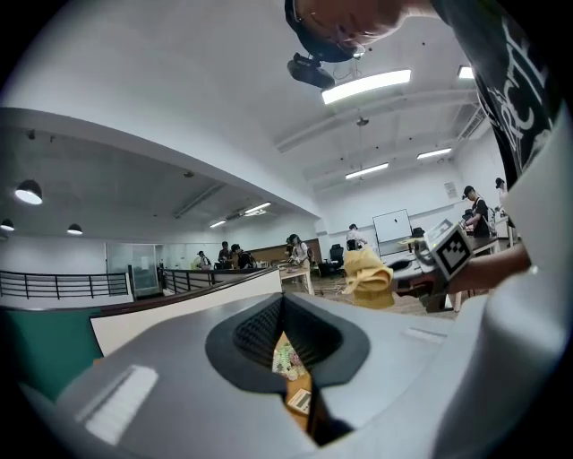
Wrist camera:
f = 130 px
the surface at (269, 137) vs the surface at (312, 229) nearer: the surface at (269, 137)
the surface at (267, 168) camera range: 2.18 m
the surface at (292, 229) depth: 5.27 m
